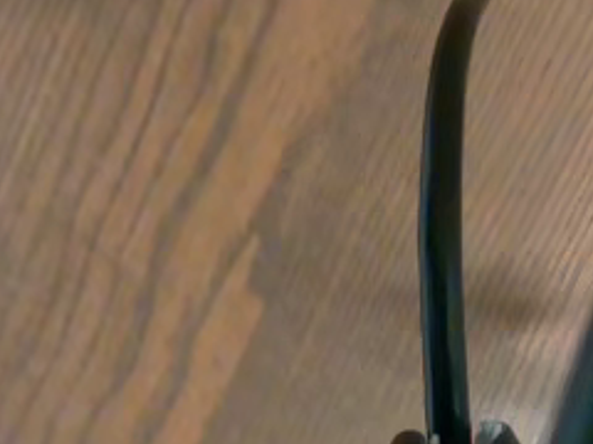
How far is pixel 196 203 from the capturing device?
321mm

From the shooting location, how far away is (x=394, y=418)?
302 mm

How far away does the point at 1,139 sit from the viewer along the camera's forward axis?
1.118 ft

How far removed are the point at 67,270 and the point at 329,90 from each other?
125 mm

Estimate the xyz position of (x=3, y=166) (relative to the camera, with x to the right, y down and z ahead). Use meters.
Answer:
(-0.113, -0.022, 0.340)

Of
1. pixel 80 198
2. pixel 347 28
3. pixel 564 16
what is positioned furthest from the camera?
pixel 80 198

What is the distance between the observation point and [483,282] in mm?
293

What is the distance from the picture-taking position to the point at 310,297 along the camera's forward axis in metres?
0.310

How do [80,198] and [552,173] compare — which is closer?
[552,173]

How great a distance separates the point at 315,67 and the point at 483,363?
0.423ft

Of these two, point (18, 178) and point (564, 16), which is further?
point (18, 178)

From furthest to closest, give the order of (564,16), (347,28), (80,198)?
1. (80,198)
2. (347,28)
3. (564,16)

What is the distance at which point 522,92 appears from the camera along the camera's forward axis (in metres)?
0.290

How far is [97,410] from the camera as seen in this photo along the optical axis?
0.330 metres

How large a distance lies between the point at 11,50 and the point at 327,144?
133 millimetres

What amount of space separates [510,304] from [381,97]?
0.092 metres

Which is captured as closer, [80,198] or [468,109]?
[468,109]

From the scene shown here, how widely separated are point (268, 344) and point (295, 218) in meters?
0.049

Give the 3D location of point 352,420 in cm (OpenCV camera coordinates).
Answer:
(2.2, 7.5, 30.6)

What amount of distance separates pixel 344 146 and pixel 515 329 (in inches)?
3.71

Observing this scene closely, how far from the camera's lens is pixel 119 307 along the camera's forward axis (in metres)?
0.328

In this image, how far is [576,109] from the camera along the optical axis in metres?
0.286

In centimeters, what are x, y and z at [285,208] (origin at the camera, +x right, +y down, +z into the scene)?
(-0.3, -0.5, 31.2)
